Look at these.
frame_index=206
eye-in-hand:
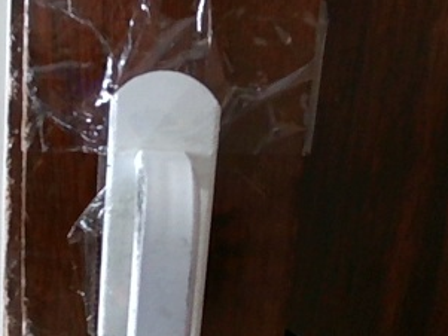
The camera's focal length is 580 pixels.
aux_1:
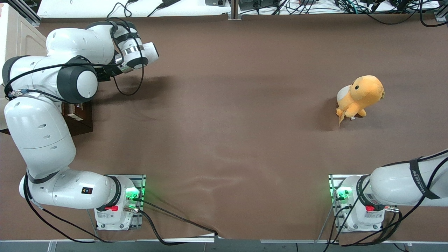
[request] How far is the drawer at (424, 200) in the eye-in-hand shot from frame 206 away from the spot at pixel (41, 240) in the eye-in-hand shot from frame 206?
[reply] 13.8 centimeters
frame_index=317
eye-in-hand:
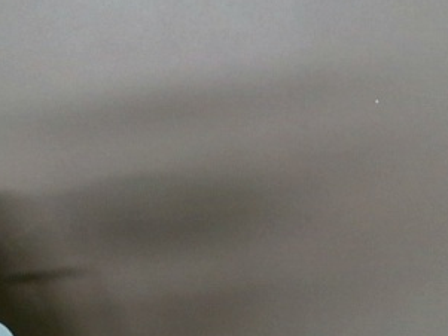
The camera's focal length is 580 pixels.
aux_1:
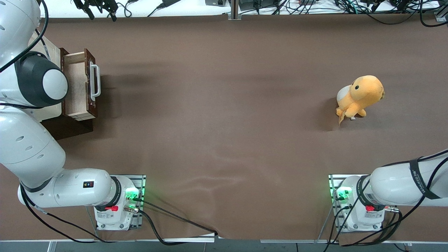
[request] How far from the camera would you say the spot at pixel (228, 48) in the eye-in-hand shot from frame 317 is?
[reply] 46.1 centimeters
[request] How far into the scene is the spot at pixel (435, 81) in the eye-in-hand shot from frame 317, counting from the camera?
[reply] 47.7 centimeters
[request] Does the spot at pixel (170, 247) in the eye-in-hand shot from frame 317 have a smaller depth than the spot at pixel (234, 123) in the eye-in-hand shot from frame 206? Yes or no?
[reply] no
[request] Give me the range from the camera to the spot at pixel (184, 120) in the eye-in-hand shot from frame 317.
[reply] 47.6 centimeters
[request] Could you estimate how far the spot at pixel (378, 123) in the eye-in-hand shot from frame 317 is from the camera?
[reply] 48.5 centimeters
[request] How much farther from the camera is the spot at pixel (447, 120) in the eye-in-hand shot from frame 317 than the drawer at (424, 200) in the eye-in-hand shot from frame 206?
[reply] 27.0 centimeters
